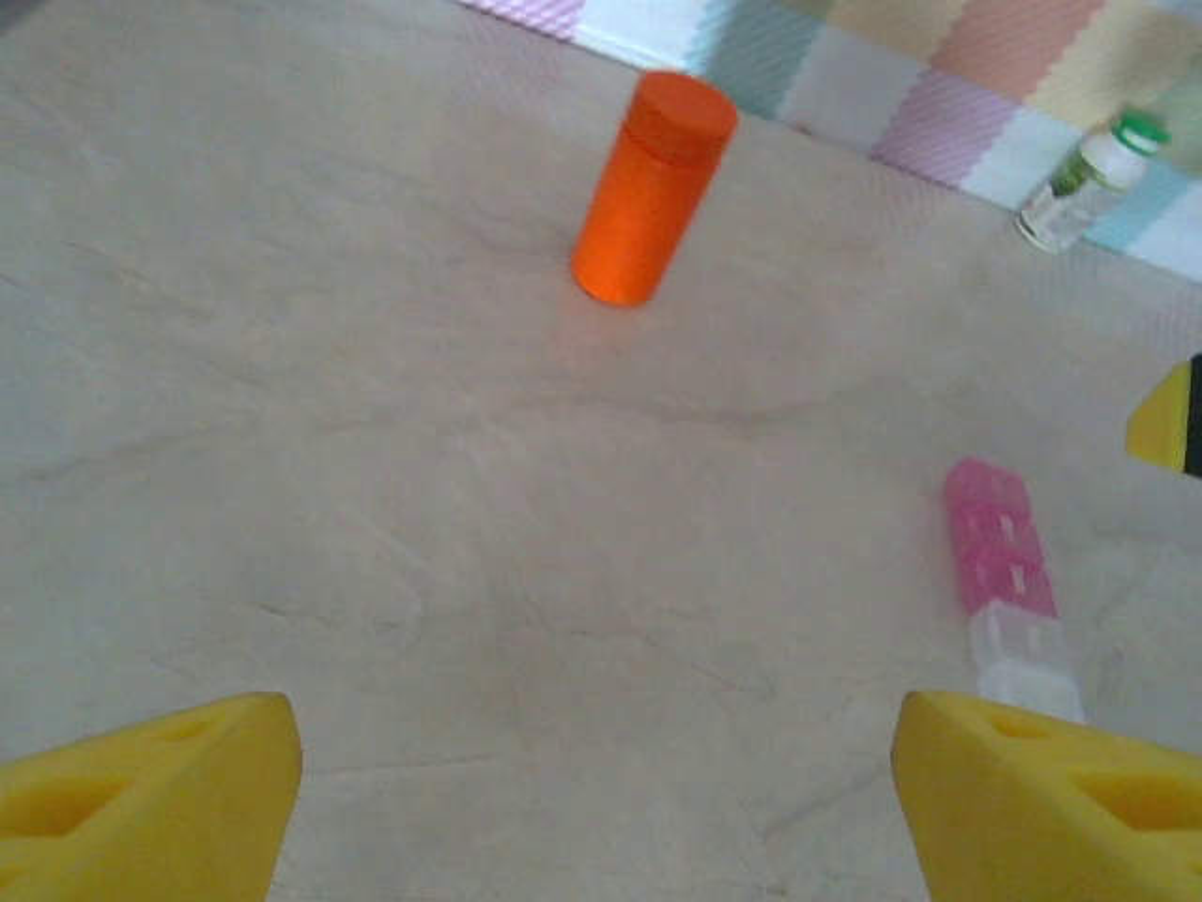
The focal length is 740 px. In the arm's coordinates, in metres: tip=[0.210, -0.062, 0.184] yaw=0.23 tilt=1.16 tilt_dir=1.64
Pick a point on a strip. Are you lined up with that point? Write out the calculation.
Strip: pixel (990, 538)
Going straight down, the gripper lands: below the image
Offset right in the image ≈ 0.253 m
Offset up in the image ≈ 0.158 m
Image right, in the arm's axes = (cos(yaw), sin(yaw)) = (cos(0.23), sin(0.23)) = (0.974, 0.228)
Image up, in the arm's axes = (-sin(yaw), cos(yaw)) = (-0.228, 0.974)
Move = offset right × image right + offset up × image up = 0.253 × (0.974, 0.228) + 0.158 × (-0.228, 0.974) = (0.210, 0.212) m
Goal = tip + move = (0.210, -0.062) + (0.210, 0.212) = (0.420, 0.150) m
Distance to move = √(0.210² + 0.212²) = 0.298 m
Lined up (within 0.02 m)? 0.298 ≥ 0.02, so no
